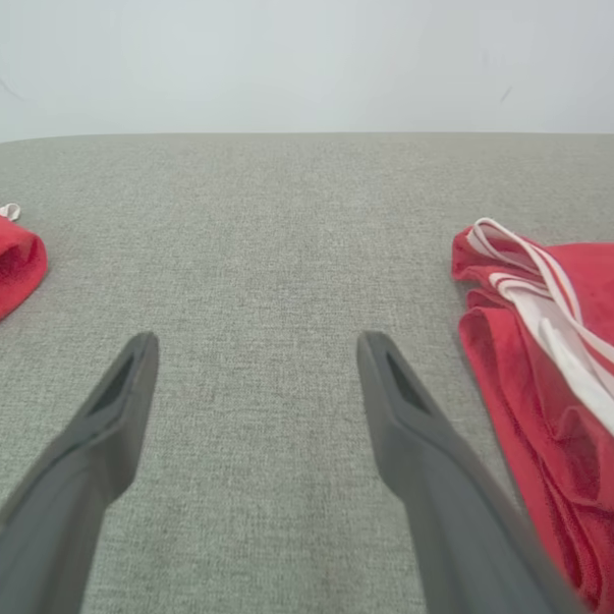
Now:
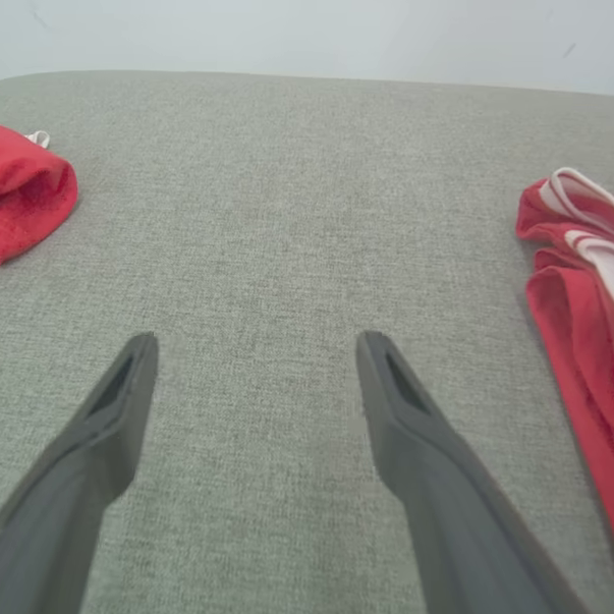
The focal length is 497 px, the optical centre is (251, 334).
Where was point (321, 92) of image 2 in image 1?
[273, 149]
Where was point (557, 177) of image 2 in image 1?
[478, 225]
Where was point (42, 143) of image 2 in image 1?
[12, 215]
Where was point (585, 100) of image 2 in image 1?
[517, 142]
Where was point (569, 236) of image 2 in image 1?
[492, 278]
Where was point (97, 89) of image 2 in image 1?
[64, 157]
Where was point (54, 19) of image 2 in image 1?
[22, 90]
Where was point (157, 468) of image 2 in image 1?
[127, 520]
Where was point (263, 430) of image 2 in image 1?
[224, 476]
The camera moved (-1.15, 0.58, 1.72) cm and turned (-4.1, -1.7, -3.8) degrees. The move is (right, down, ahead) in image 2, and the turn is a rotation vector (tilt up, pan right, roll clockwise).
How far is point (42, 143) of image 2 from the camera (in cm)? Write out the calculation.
Match in image 1: (12, 215)
Lens distortion: small
With the camera's turn undone = (12, 215) rotated by (4.1, 1.7, 3.8) degrees = (35, 163)
Disparity in y = 163 − 143 = 20 px
Pixels from centre = 163 − 334 = -171 px
Depth = (focal length × move down − pixels from centre × move ahead) ÷ disparity = (497 × 0.58 − (-171) × 1.72) ÷ 20 = (288.26 − (-294.12)) ÷ 20 = 582.38 ÷ 20 = 29.1 cm
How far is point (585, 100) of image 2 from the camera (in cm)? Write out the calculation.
Match in image 1: (517, 142)
Lens distortion: too large to triangulate
Depth ≈ 35.4 cm
